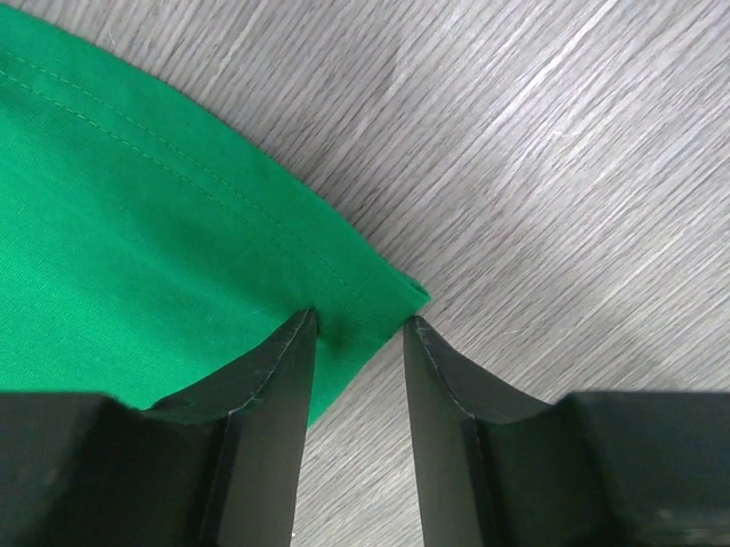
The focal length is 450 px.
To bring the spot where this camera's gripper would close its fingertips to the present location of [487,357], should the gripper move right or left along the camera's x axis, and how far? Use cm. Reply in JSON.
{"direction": "right", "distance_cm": 4.5}

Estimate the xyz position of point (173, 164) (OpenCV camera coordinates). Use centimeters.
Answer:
(-5.6, -3.1, 12.8)

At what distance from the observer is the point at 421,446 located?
106 mm

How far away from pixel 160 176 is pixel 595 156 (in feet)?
0.417

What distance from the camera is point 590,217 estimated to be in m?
0.136

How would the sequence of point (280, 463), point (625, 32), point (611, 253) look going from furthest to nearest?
point (611, 253)
point (625, 32)
point (280, 463)

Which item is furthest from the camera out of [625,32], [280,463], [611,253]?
[611,253]

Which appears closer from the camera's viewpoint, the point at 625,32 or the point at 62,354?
the point at 625,32

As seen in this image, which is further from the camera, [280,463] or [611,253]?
[611,253]

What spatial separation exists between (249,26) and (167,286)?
0.082 metres

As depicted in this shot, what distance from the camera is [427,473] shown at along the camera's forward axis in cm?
9.8

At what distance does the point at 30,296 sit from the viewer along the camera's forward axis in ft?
0.482

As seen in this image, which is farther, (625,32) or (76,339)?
(76,339)

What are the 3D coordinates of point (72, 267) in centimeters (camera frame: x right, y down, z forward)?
(-9.4, -0.2, 14.2)

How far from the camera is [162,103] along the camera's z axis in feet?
0.404

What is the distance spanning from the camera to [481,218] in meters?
0.137

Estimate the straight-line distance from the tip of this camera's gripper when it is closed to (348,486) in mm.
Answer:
77

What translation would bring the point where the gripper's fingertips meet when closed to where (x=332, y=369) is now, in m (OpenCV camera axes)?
(-0.009, 0.015, 0.004)

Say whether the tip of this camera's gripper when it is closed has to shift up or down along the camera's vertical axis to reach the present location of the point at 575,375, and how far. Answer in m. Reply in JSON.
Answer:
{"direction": "down", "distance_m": 0.019}

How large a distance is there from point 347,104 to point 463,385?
8.3cm

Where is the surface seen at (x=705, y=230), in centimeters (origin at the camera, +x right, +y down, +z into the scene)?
(10.6, -1.3, 13.8)

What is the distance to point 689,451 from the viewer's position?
3.2cm

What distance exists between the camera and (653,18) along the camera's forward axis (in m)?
0.116

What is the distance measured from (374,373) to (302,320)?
1.62 inches

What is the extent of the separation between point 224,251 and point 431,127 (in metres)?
0.073

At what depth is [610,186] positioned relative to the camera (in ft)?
0.435

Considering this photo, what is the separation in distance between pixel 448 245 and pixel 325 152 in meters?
0.047
